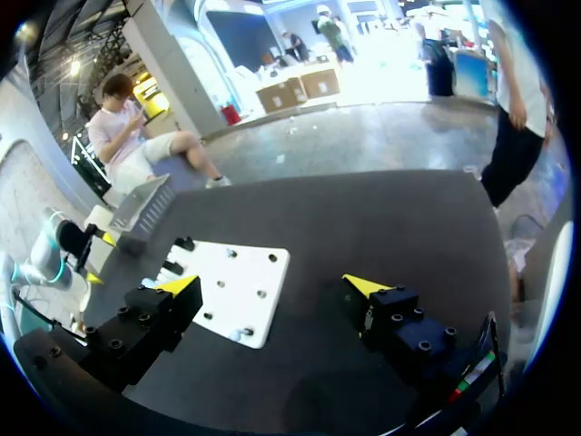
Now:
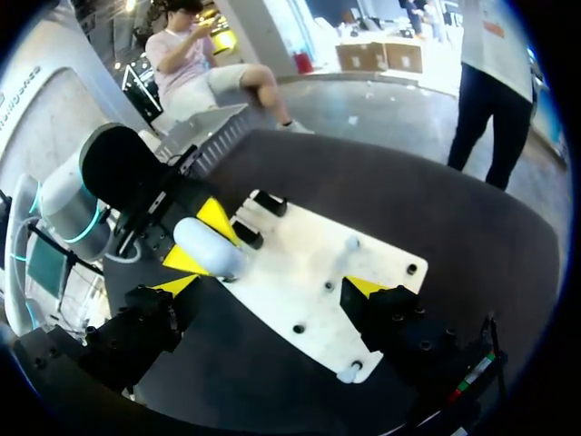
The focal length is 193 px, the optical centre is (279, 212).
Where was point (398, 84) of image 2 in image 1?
[318, 111]
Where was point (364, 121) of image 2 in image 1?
[291, 156]
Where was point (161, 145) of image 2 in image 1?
[113, 218]
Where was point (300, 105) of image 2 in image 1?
[231, 156]
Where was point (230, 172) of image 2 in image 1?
[164, 229]
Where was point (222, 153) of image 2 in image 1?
[158, 216]
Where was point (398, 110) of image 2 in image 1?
[320, 136]
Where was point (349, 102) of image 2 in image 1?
[276, 141]
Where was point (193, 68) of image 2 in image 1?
[131, 143]
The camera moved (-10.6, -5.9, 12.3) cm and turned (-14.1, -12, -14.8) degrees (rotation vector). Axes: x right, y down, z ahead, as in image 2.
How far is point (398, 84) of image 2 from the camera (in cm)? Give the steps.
Same point in image 1: (318, 111)
Lens distortion: too large to triangulate
Estimated depth ≈ 174.8 cm
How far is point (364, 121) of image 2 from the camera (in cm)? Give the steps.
Same point in image 1: (291, 156)
Lens distortion: too large to triangulate
Estimated depth ≈ 149.6 cm
